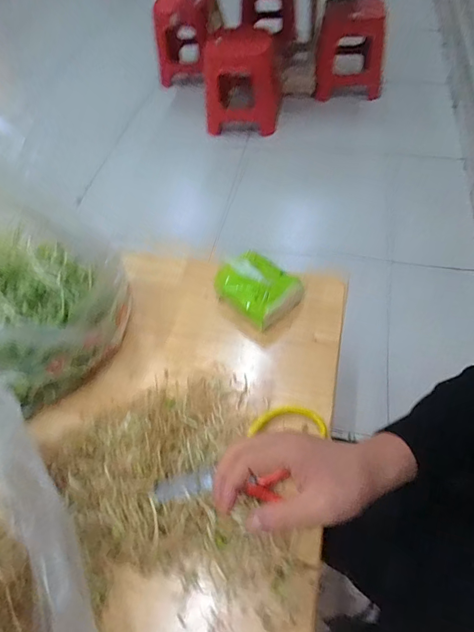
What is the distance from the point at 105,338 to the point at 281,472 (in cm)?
25.7

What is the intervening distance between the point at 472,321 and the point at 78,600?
1.274 m

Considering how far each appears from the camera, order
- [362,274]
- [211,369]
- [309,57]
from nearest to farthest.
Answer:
1. [211,369]
2. [362,274]
3. [309,57]

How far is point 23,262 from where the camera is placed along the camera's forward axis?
50.5 cm

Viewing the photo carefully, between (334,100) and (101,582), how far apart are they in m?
2.095

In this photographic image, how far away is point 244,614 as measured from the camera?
369mm

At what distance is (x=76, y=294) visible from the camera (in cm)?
50.9

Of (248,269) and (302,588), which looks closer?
(302,588)

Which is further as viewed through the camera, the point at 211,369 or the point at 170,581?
the point at 211,369

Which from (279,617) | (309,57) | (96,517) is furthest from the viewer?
(309,57)

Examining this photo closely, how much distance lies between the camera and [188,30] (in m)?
1.924

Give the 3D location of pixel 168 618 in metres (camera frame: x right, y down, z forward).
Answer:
(-0.066, 0.291, 0.372)

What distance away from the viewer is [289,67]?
2.210m

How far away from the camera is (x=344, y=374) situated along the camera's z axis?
52.07 inches

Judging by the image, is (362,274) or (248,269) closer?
(248,269)

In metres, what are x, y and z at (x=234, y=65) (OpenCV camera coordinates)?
(-0.011, -1.122, 1.800)

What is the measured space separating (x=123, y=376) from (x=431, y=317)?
1070 millimetres

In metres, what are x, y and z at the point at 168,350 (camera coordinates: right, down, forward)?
(-0.093, 0.048, 0.542)

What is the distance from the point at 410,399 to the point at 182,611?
113.4 centimetres

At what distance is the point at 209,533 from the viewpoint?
0.398m

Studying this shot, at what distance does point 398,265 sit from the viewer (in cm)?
125.2

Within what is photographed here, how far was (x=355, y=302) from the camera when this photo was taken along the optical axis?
1.298 m

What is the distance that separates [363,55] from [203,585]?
2.535 metres
